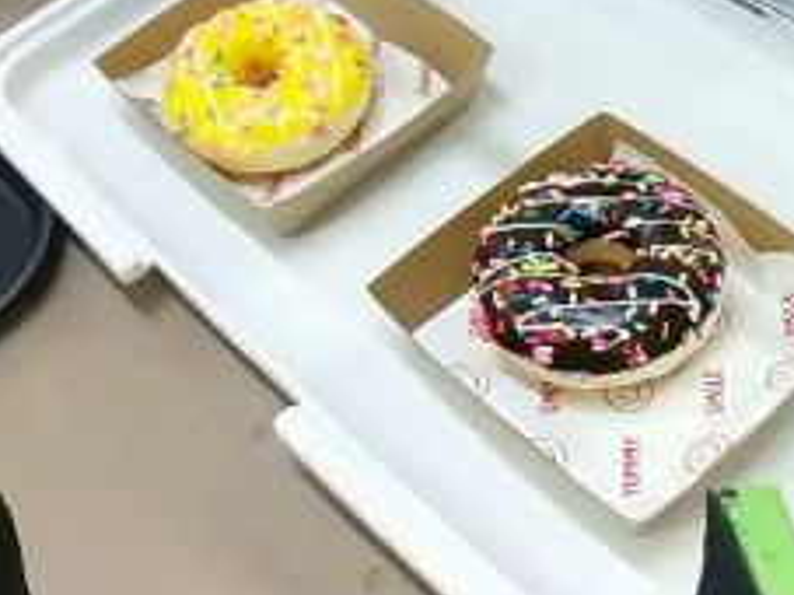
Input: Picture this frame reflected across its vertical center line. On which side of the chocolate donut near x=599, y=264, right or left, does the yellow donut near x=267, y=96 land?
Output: right
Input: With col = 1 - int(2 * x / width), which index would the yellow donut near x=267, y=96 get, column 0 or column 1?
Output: column 1
